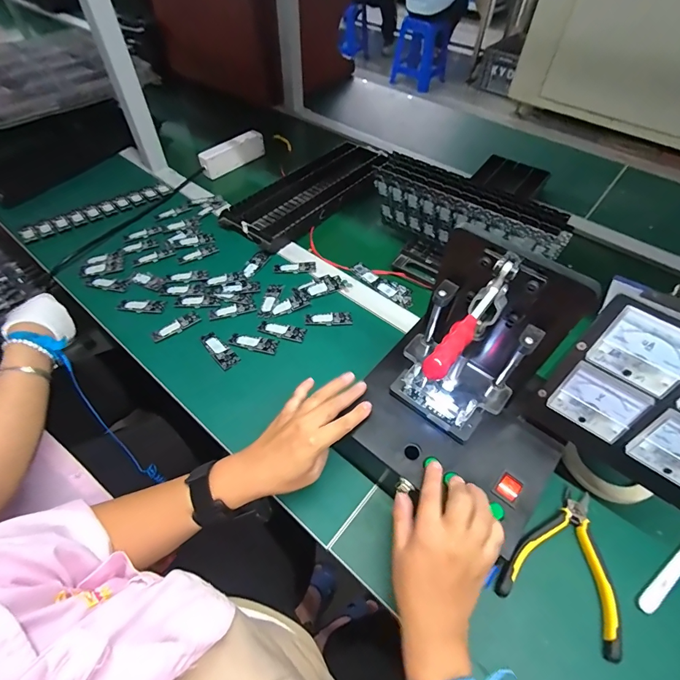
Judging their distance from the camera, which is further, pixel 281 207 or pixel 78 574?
pixel 281 207

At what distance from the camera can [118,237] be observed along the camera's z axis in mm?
729

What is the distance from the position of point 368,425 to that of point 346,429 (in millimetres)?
37

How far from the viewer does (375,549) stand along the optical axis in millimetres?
402

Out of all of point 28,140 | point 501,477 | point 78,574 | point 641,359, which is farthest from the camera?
point 28,140

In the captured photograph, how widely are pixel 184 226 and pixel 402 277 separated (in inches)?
17.47

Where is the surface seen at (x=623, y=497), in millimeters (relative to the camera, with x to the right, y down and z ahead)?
(326, 181, 435)

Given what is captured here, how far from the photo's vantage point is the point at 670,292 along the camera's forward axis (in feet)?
2.173

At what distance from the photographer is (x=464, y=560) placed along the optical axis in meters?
0.315

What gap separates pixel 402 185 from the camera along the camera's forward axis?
1.972 feet

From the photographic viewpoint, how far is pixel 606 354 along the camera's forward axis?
330mm

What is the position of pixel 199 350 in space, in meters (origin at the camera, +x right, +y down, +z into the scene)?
(-0.208, 0.016, 0.561)

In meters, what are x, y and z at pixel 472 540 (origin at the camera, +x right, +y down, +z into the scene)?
(0.113, 0.170, 0.321)

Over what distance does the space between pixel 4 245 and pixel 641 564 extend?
150.4 cm

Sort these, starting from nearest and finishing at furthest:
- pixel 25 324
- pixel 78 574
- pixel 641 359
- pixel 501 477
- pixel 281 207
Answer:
pixel 78 574 < pixel 641 359 < pixel 501 477 < pixel 25 324 < pixel 281 207

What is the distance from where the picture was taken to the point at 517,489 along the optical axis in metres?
0.370

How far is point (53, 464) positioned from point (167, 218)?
0.484 m

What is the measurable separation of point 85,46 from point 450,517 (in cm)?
147.6

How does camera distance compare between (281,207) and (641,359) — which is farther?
(281,207)

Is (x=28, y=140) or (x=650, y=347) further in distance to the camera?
(x=28, y=140)

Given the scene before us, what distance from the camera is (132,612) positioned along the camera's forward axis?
255 mm

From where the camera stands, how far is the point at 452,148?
119.5cm

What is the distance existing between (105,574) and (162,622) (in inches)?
2.96
